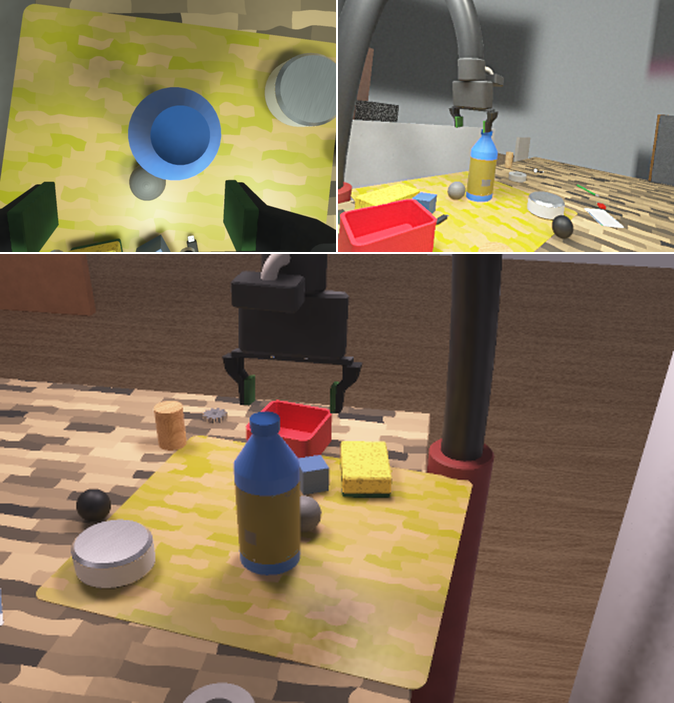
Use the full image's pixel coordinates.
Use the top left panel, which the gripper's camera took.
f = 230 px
The bottle located at (174,133) and the plug located at (192,243): distance in inches? Roughly is fine. Leave out the unit.
9
The spot at pixel (245,48) and the can located at (303,91): distance in inches? Roughly is fine. Leave out the unit.
3
The spot at pixel (102,209) and the ball located at (146,185): distance in inches? Roughly is fine. Leave out the unit.
3
